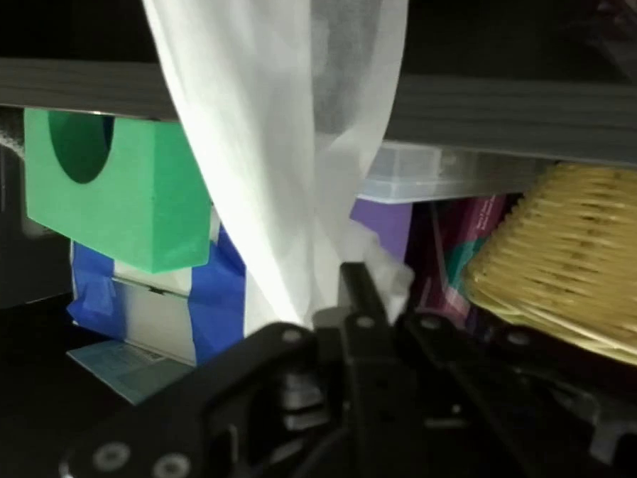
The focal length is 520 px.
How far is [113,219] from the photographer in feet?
0.872

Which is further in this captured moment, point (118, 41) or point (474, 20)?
point (118, 41)

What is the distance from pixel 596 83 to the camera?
0.174m

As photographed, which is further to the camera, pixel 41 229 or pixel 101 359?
pixel 41 229

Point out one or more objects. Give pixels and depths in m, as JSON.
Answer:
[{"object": "wicker basket", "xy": [607, 262], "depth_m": 0.193}, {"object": "green box", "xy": [104, 192], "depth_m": 0.269}]

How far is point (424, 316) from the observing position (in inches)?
5.18

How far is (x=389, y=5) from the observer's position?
17.7 cm

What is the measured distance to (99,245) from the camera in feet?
0.913

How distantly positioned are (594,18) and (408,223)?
18.4cm

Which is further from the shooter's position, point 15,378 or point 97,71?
point 15,378

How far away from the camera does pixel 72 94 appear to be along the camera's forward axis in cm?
24.9

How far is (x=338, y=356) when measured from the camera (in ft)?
0.397

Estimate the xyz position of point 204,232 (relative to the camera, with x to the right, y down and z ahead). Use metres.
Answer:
(-0.060, -0.003, 0.268)

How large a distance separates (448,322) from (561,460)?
0.054 m

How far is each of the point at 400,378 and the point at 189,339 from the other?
11.94 inches

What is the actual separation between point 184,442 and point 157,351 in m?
0.336

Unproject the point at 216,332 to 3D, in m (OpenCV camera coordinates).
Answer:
(-0.071, 0.064, 0.355)

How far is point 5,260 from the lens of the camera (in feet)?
1.798
